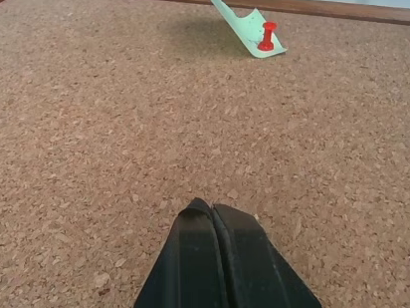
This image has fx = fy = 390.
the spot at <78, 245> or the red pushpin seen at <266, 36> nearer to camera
The spot at <78, 245>, by the look of it.
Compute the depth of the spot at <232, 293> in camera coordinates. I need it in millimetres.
Roughly 65 mm.
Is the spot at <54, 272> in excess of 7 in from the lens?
No.
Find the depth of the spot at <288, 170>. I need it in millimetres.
About 134 mm.
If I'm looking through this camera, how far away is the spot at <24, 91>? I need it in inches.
Looks like 6.9 in.
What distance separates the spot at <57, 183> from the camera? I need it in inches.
It's roughly 5.1 in from the lens.
